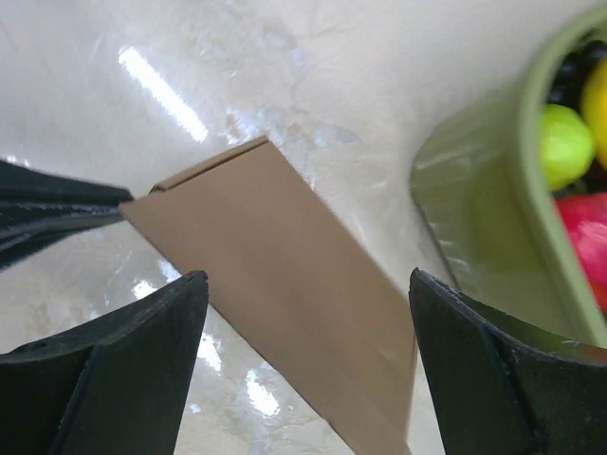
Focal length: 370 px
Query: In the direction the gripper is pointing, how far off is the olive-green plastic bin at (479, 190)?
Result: The gripper's remaining advance to be level with the olive-green plastic bin is 8.8 centimeters.
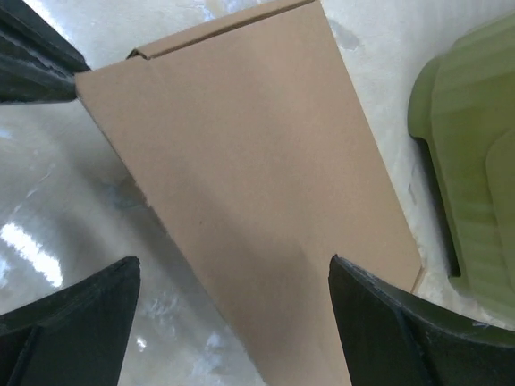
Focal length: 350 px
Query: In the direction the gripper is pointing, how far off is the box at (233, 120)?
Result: The gripper's remaining advance to be level with the box is 4.3 centimeters.
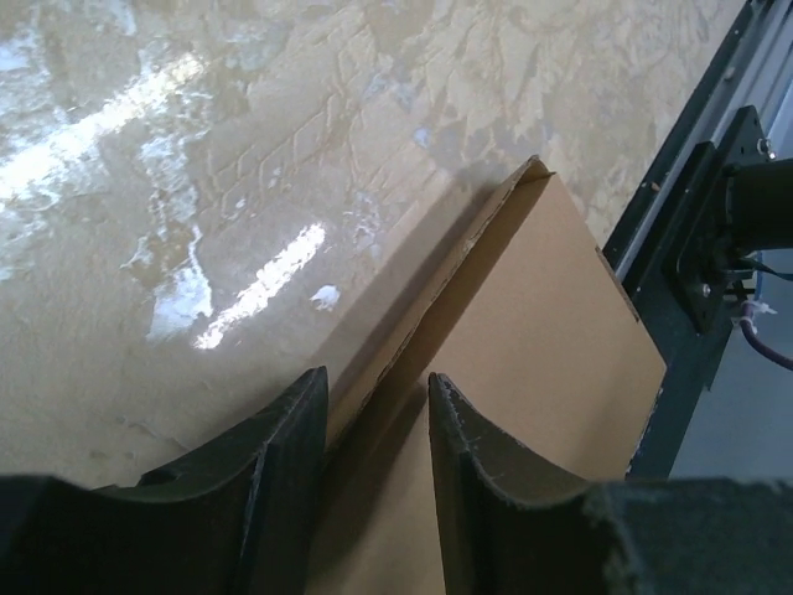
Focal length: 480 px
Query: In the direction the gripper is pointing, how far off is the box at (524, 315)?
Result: The gripper's remaining advance to be level with the box is 3.9 centimeters.
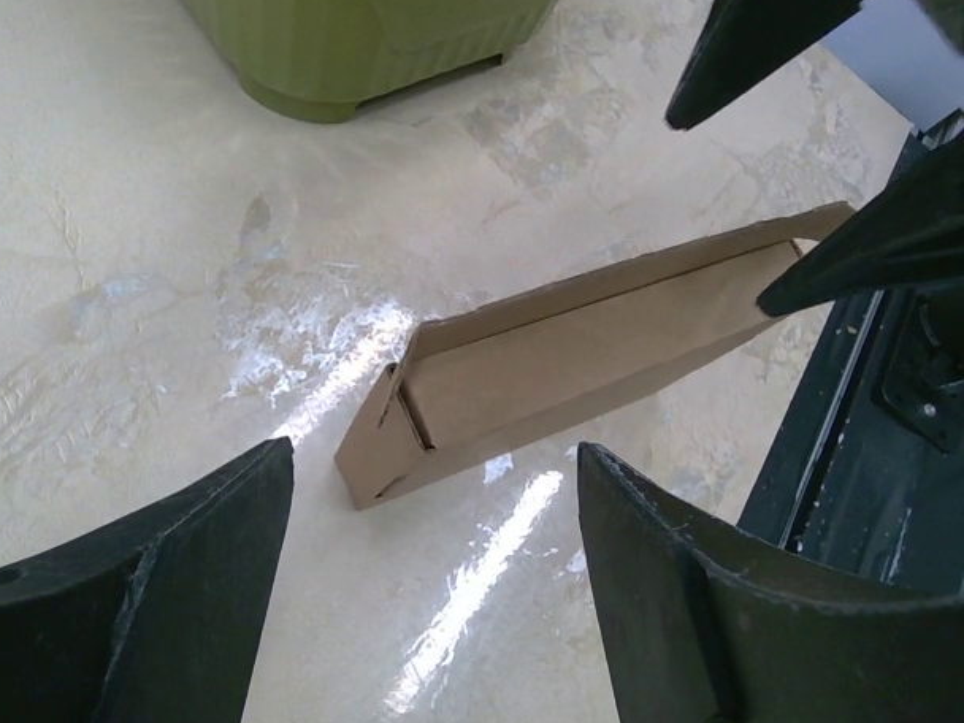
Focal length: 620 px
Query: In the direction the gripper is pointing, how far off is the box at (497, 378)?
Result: The gripper's remaining advance to be level with the box at (497, 378) is 4.8 centimeters.
